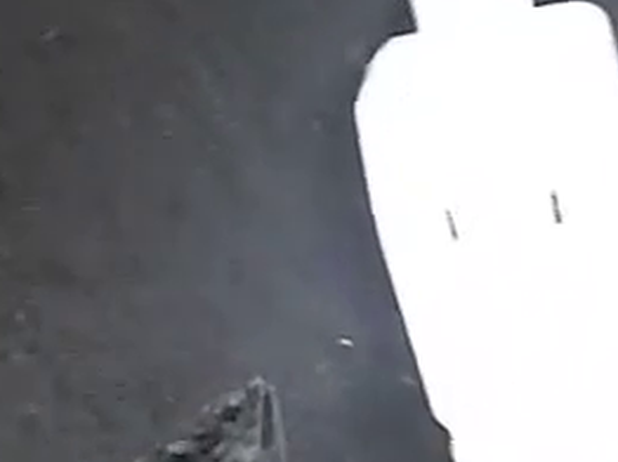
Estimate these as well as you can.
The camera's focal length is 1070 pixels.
Q1. Tell me the distance from the camera to the long white connector at pixel (x=510, y=229).
A1. 0.121 metres

Q2. Distance from the long white connector at pixel (x=510, y=229) to the spot at pixel (x=423, y=133)?
A2. 0.015 metres

Q3. Is the spot at pixel (x=536, y=232) set back farther from the camera than the spot at pixel (x=86, y=309)? Return a boolean.
A3. False

Q4. Is the spot at pixel (x=220, y=199) at a shallower depth than the spot at pixel (x=423, y=133)? Return a boolean.
A4. False

